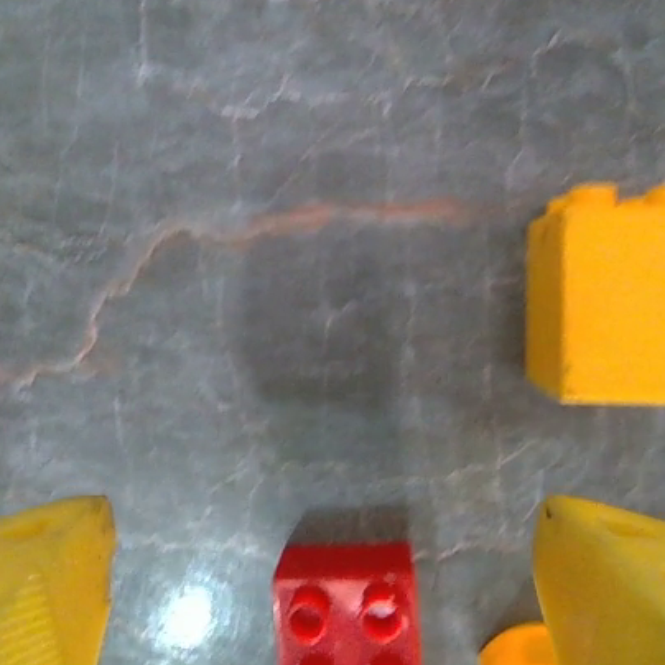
Input: If I nudge the red lego at (346, 613) away from the yellow lego at (632, 297), which way does it travel in the photo, right or left?
1) left
2) right
Output: 1
Input: If we keep only the pixel columns to the left of the red lego at (346, 613)'s center, is the yellow lego at (632, 297)'s center kept?
1) yes
2) no
Output: 2
